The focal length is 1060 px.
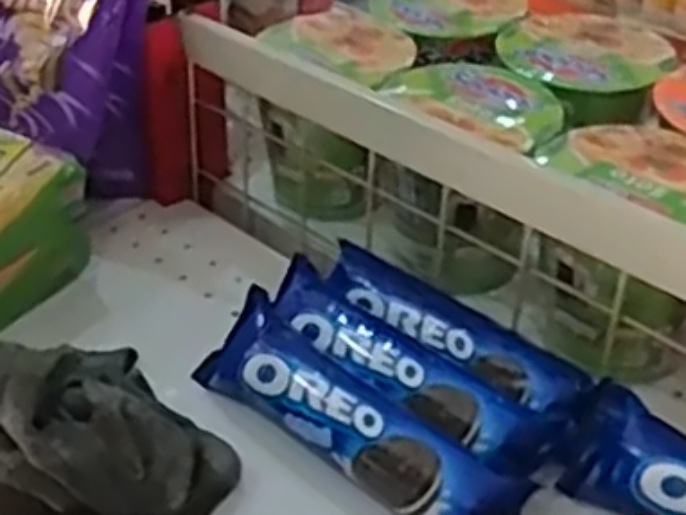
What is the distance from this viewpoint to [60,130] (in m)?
0.69

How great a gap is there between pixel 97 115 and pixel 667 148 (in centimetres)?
35.6

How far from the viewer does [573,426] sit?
0.53 metres

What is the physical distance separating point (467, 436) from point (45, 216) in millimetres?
279

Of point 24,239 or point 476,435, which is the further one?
point 24,239

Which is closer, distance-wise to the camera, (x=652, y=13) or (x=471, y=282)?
(x=471, y=282)

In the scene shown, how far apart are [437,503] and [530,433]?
0.06 metres

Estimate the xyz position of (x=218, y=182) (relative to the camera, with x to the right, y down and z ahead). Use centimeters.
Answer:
(-9.0, -5.5, 76.1)

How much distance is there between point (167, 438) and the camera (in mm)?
506

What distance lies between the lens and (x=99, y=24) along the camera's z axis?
676mm

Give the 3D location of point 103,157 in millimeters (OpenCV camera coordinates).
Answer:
(-166, -70, 723)

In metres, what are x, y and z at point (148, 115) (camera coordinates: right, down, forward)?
(-0.132, -0.096, 0.706)

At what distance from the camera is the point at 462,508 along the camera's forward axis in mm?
483

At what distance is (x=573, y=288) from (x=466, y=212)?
0.08 meters

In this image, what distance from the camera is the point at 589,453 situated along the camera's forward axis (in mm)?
530

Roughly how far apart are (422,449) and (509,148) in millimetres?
191

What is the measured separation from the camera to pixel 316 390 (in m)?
0.53

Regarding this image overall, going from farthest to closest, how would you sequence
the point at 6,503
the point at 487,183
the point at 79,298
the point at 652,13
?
the point at 652,13, the point at 79,298, the point at 487,183, the point at 6,503

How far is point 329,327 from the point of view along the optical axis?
577mm

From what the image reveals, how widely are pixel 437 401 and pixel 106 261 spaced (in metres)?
0.26

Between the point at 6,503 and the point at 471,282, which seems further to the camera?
the point at 471,282

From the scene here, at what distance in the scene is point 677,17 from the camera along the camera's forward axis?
5.620ft

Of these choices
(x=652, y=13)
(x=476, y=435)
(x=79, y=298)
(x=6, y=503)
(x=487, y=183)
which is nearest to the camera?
(x=6, y=503)
